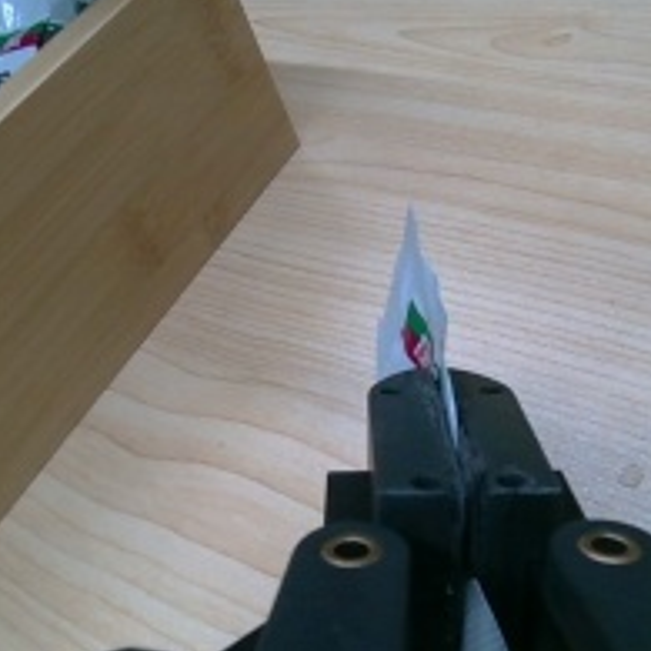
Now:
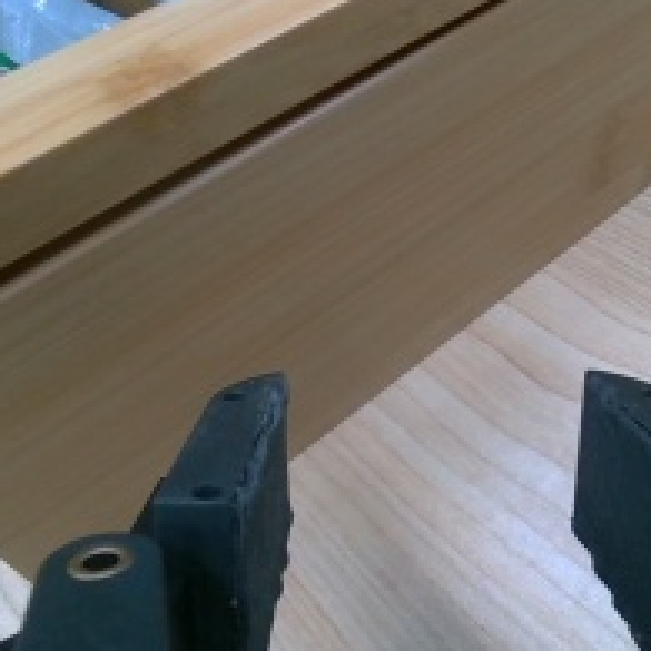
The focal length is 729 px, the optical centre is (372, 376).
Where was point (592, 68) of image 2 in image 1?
[66, 193]
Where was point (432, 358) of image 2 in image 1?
[52, 460]
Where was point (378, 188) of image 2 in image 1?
out of view
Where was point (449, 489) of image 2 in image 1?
[66, 571]
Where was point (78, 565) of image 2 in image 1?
on the gripper
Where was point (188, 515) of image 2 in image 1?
on the gripper
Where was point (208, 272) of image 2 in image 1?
out of view
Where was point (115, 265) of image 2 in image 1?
out of view
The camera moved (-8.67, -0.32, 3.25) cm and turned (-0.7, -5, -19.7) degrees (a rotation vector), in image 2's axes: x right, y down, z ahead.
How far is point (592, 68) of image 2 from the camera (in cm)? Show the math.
Same point in image 1: (66, 193)
Lens distortion: small
With the camera's turn undone = (66, 193) rotated by (0.7, 5, 19.7) degrees = (214, 109)
Disparity in x = 214 - 592 = -378 px
Pixels from centre = 214 - 372 = -158 px
Depth = (focal length · move right - pixels from centre · move ahead) / disparity = (729 · (-8.67) - (-158) · 3.25) / (-378) = (-6320.43 - (-513.5)) / (-378) = -5806.93 / (-378) = 15.4 cm
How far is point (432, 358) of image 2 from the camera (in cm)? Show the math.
Same point in image 1: (52, 460)
Lens distortion: small
With the camera's turn undone = (52, 460) rotated by (0.7, 5, 19.7) degrees = (117, 350)
Disparity in x = 117 - 432 = -315 px
Pixels from centre = 117 - 372 = -255 px
Depth = (focal length · move right - pixels from centre · move ahead) / disparity = (729 · (-8.67) - (-255) · 3.25) / (-315) = (-6320.43 - (-828.75)) / (-315) = -5491.68 / (-315) = 17.4 cm
